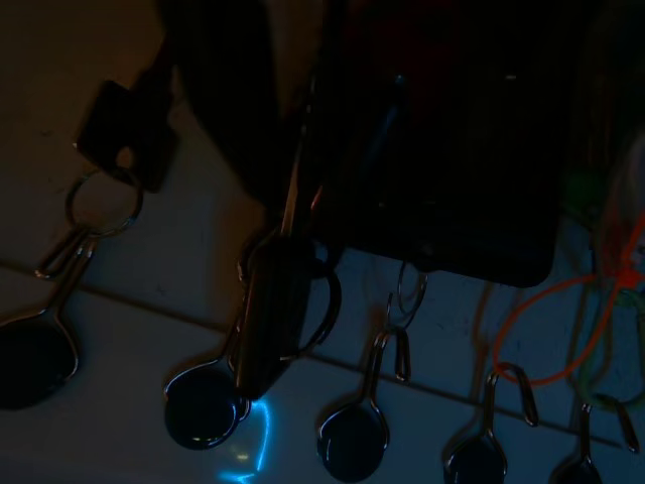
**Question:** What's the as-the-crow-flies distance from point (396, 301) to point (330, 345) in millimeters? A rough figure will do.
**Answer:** approx. 23 mm

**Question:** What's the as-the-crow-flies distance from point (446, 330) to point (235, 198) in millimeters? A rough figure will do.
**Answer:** approx. 71 mm

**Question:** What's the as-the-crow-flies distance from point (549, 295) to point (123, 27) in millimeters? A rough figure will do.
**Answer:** approx. 146 mm

